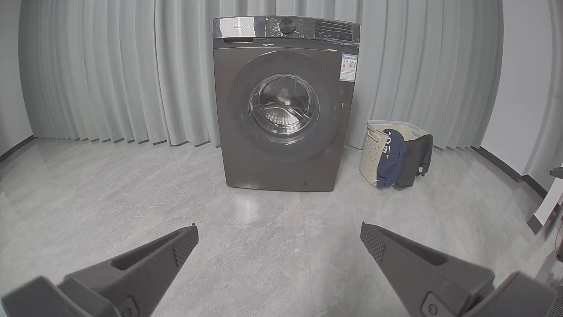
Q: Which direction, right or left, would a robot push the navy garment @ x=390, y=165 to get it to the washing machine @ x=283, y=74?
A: Left
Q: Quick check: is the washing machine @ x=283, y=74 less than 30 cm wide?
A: No
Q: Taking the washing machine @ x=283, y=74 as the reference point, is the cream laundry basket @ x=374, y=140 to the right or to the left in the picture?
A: Right
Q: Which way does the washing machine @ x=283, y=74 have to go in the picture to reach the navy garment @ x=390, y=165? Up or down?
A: Down
